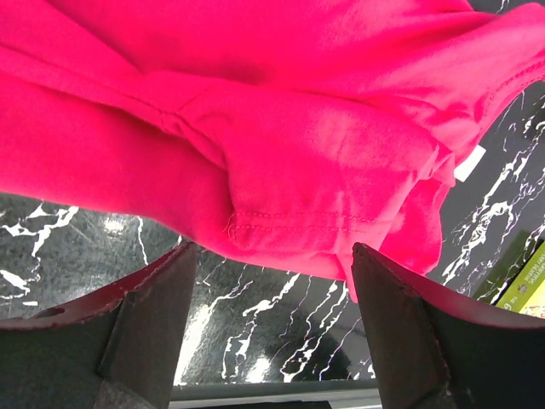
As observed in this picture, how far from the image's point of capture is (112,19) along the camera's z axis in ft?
0.423

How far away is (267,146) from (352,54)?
0.249 ft

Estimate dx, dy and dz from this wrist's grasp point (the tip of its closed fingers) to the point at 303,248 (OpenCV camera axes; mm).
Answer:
(15, 0, 13)

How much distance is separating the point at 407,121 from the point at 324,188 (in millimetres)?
64

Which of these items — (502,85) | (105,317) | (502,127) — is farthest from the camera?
(502,127)

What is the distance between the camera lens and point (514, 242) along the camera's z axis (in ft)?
1.083

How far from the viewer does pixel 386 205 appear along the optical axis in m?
0.170

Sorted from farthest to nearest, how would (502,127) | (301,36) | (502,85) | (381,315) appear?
(502,127)
(502,85)
(301,36)
(381,315)

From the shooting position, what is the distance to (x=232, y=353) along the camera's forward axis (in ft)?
0.805

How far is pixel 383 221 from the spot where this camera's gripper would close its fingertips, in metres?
0.063

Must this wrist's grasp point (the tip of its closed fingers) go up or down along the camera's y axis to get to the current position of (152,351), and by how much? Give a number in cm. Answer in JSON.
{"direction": "down", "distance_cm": 2.3}

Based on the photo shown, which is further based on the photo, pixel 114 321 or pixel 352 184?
pixel 352 184

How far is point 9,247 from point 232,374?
175 millimetres

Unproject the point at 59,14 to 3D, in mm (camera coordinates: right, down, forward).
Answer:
(-75, -67, 114)

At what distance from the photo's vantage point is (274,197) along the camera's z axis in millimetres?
143

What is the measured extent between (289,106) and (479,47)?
11.9 centimetres

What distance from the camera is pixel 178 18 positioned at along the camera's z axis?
137 mm

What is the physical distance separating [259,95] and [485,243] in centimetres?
28.0

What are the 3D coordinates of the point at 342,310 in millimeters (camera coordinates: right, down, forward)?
(55, 84, 272)

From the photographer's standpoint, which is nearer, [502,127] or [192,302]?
[192,302]

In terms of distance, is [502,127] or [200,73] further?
[502,127]

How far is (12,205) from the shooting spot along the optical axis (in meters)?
0.147

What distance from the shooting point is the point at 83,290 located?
7.00 inches

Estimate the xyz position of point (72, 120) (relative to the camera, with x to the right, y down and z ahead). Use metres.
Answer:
(-0.074, -0.032, 0.120)

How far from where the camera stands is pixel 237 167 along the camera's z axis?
0.134m

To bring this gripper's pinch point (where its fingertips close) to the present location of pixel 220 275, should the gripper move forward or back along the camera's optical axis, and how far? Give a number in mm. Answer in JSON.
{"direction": "forward", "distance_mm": 59}

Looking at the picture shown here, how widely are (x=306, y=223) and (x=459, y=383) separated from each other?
0.096 m
